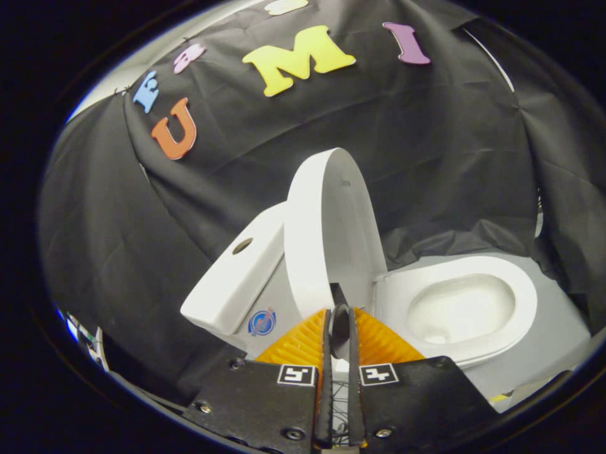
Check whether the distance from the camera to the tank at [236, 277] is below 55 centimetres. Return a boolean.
True
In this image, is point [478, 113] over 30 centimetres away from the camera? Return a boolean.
True
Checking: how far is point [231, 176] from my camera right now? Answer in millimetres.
The estimated depth of point [231, 176] from the camera is 951 millimetres.
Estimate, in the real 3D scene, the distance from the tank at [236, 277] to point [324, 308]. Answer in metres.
From the tank at [236, 277] to point [324, 308] it is 0.175 metres.
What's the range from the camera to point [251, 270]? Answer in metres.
In camera coordinates, point [251, 270] has a depth of 0.280 metres.
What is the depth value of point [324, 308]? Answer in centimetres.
The depth of point [324, 308] is 13.5 centimetres.
